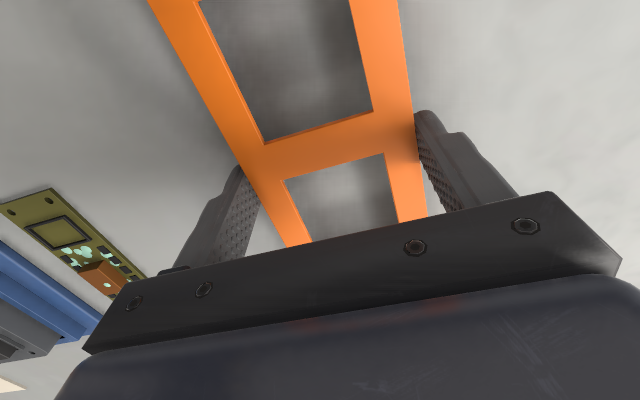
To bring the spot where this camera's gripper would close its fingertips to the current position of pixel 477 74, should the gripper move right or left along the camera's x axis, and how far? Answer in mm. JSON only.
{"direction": "right", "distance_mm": 72}

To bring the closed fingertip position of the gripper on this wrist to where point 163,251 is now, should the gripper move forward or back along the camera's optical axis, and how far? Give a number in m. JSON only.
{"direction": "forward", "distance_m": 0.072}

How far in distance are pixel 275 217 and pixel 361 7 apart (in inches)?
4.16

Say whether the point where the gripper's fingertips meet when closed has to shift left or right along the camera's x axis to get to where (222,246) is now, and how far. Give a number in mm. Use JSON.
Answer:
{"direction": "left", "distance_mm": 43}

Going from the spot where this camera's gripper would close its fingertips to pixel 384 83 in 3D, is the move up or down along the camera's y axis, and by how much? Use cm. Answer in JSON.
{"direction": "up", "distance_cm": 2.4}

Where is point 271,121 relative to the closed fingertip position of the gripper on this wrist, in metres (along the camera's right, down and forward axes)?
(-0.032, -0.020, 0.006)

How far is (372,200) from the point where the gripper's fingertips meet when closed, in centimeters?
5.3

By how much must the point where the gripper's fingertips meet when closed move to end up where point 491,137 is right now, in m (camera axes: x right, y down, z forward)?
(0.090, -0.011, 0.009)

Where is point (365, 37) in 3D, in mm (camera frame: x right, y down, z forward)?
(17, -60, 109)

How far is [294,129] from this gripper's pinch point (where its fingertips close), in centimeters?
2.7

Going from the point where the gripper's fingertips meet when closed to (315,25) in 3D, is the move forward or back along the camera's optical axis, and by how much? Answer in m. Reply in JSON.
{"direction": "back", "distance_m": 0.022}

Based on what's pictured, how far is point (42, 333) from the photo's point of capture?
0.835 feet

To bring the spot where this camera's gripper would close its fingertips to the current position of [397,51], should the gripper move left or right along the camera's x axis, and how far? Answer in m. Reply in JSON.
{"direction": "right", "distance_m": 0.024}

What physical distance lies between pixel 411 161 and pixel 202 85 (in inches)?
3.88

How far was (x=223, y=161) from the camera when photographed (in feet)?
0.58

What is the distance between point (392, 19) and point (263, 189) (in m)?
0.09

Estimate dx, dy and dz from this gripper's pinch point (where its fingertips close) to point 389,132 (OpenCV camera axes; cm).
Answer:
(2.6, -0.7, -2.3)

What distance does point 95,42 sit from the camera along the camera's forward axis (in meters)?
0.14

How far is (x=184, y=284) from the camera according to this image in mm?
75

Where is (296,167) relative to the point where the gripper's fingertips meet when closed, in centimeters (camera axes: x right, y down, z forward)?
(-1.7, 0.8, -1.1)
